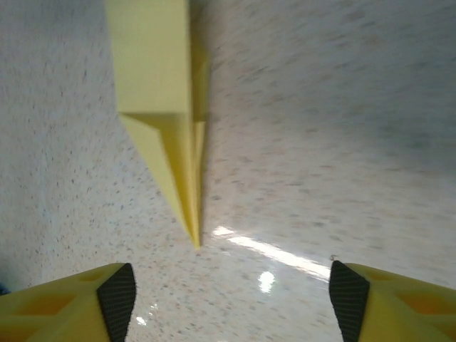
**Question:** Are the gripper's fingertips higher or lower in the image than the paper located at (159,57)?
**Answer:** In the image, the gripper's fingertips appear lower than the paper located at (159,57).

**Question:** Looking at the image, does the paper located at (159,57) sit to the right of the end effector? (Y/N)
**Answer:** N

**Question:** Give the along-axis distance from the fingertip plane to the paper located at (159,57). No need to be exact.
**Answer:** The paper located at (159,57) lies ahead of the gripper tips, along the gripper axis, by 6 in.

